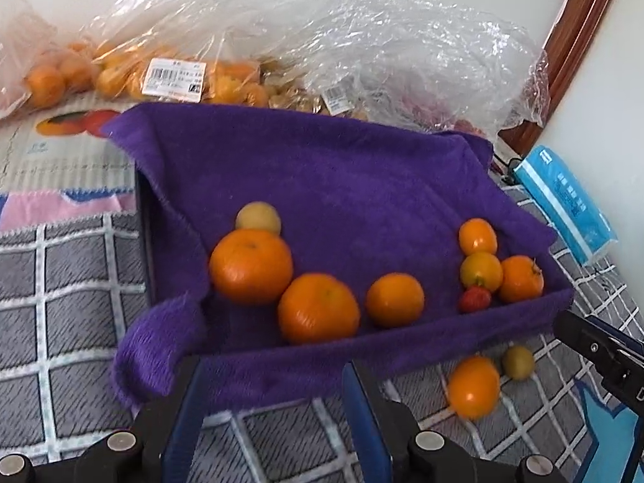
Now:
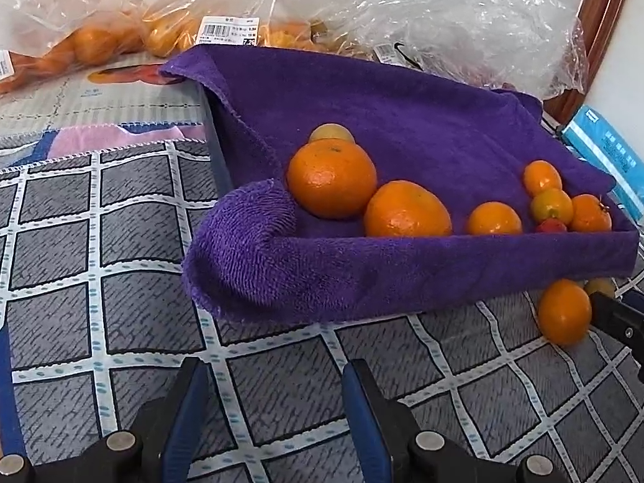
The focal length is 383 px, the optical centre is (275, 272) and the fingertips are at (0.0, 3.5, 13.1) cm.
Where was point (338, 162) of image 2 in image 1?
[254, 260]
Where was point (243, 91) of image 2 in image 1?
[180, 157]
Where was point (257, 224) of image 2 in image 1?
[169, 345]
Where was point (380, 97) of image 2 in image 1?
[321, 148]
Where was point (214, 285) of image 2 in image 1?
[137, 387]
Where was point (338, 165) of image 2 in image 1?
[253, 262]
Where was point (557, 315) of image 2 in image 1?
[463, 393]
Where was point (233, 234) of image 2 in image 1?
[150, 352]
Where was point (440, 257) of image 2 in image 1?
[339, 359]
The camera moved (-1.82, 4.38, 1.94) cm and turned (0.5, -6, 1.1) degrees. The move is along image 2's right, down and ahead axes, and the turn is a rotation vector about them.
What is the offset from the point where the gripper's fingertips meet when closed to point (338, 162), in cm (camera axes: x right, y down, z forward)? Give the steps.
Match in image 1: (254, 260)
Lens distortion: small
Without the rotation = (254, 260) rotated by (-0.5, 6, -1.1) degrees = (294, 263)
Shift in y = 263 − 162 = 101 px
Pixels from centre = 263 − 272 = -9 px
Depth = (focal length × move down − pixels from centre × move ahead) ÷ shift = (383 × 4.38 − (-9) × 1.94) ÷ 101 = (1677.54 − (-17.46)) ÷ 101 = 1695 ÷ 101 = 16.8 cm
Right of the camera ≈ 2.9 cm
Down from the camera ≈ -5.0 cm
From the fingertips = (right, down, depth) − fingertips = (2.9, -5.0, 16.8) − (0.0, 3.5, 13.1) = (2.9, -8.5, 3.7) cm
Between the fingers? no
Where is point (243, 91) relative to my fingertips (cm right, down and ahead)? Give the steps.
Match in image 1: (180, 157)
Lens distortion: too large to triangulate
Depth by eye ≈ 24.0 cm
Right of the camera ≈ -2.2 cm
Down from the camera ≈ -12.3 cm
From the fingertips = (right, down, depth) − fingertips = (-2.2, -12.3, 24.0) − (0.0, 3.5, 13.1) = (-2.2, -15.8, 10.9) cm
Between the fingers? no
